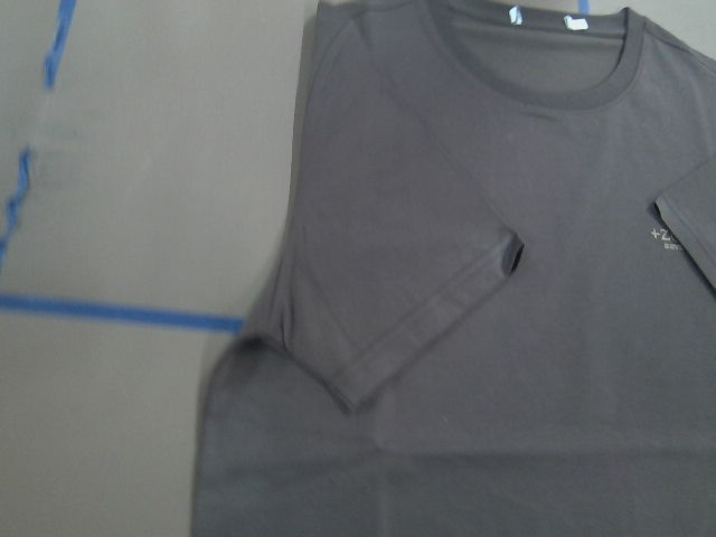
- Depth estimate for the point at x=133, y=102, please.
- About 35.2 centimeters
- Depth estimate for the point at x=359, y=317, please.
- About 33.9 centimeters
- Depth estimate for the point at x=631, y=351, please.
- About 37.1 centimeters
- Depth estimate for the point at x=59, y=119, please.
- About 33.9 centimeters
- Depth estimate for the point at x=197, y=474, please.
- About 29.7 centimeters
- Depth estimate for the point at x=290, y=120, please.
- About 37.1 centimeters
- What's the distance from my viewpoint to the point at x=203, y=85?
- About 36.5 centimeters
